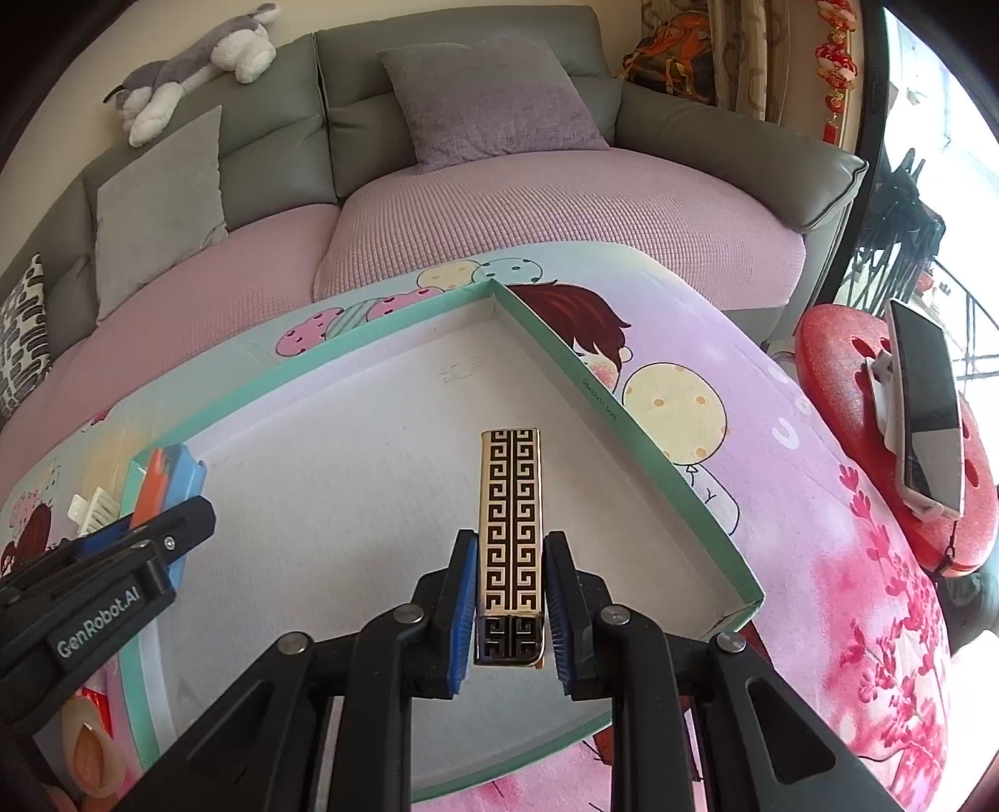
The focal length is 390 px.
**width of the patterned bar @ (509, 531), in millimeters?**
About 19 mm.

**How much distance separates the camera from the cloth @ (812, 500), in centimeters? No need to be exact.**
I'd estimate 15 cm.

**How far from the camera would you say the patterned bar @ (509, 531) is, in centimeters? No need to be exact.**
It's 11 cm away.

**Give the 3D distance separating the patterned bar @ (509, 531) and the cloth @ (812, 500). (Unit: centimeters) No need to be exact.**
About 16 cm.

